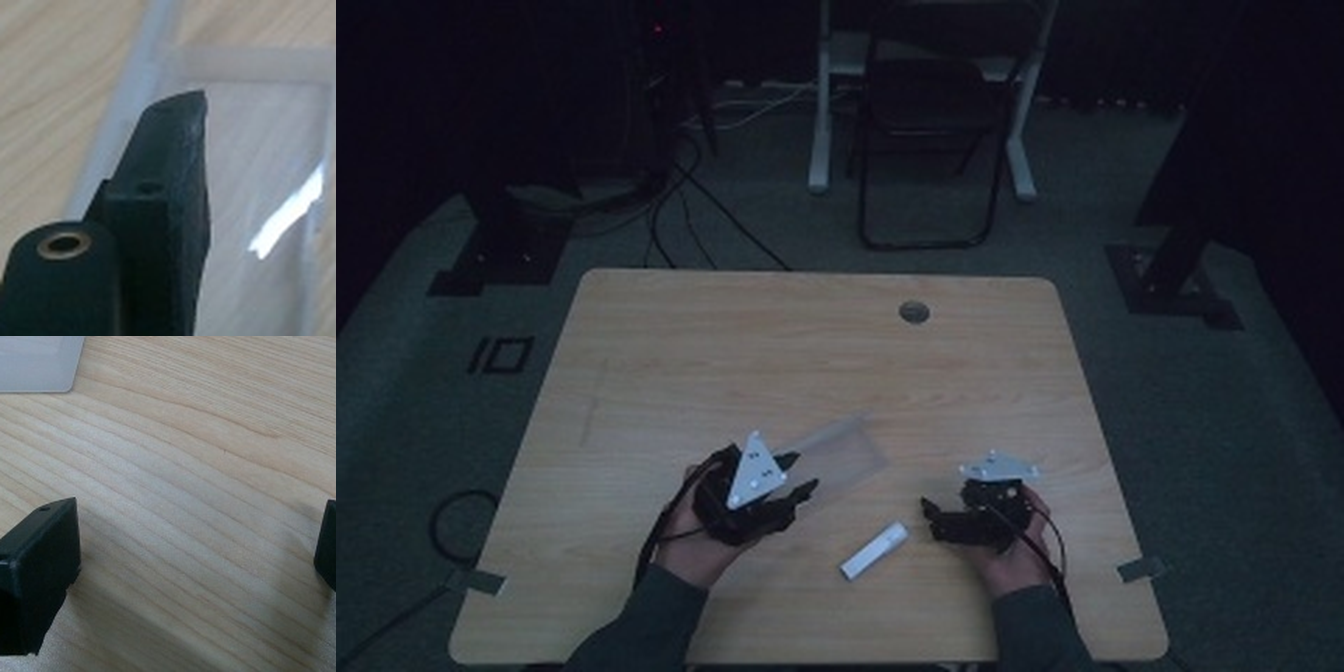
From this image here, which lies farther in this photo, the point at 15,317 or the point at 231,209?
the point at 231,209

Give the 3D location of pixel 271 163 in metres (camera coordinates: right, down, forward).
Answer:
(0.041, -0.002, 0.242)

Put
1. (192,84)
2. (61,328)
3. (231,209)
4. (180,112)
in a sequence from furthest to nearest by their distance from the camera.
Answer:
1. (192,84)
2. (231,209)
3. (180,112)
4. (61,328)

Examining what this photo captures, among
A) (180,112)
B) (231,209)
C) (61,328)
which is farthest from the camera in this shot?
(231,209)

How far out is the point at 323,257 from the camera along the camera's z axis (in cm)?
21.4

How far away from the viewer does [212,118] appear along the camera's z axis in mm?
263

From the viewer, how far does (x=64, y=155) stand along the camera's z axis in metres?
0.270

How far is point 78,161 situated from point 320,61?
113 mm

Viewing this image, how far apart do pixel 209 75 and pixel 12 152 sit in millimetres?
92

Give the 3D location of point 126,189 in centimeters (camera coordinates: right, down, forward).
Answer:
(-0.5, 0.3, 7.8)

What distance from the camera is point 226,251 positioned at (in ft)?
0.737

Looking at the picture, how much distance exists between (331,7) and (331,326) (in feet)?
0.513

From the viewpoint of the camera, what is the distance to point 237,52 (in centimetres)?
27.5

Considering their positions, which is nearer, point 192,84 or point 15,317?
point 15,317

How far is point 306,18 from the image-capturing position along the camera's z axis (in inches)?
11.23

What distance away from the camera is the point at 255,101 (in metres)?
0.263

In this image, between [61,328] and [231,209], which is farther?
[231,209]

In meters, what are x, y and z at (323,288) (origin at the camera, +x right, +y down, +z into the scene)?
(0.053, 0.041, 0.208)

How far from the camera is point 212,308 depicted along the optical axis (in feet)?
0.703

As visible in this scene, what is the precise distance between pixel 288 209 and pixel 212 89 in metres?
0.071

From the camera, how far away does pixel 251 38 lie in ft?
0.938

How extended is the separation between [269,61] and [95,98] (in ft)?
0.264
